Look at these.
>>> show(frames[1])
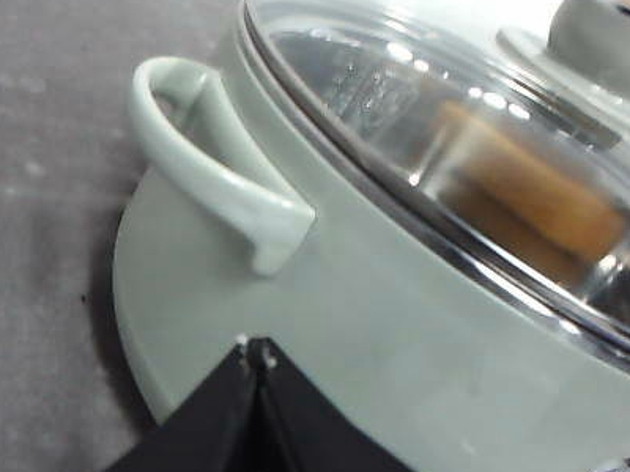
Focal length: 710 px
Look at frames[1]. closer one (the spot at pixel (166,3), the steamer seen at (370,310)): the steamer seen at (370,310)
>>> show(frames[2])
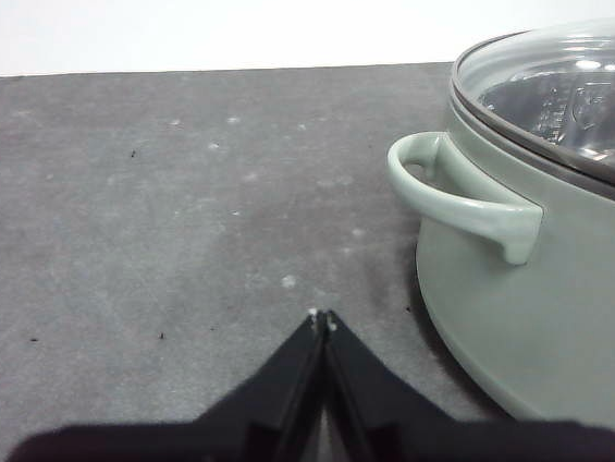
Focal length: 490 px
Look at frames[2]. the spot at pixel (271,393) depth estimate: 88 mm
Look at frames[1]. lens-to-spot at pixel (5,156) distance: 337 mm
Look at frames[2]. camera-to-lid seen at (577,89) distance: 296 mm
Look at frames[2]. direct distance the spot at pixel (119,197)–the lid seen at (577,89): 352 mm
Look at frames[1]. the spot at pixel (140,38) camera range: 525 mm
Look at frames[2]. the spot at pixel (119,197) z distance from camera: 424 mm
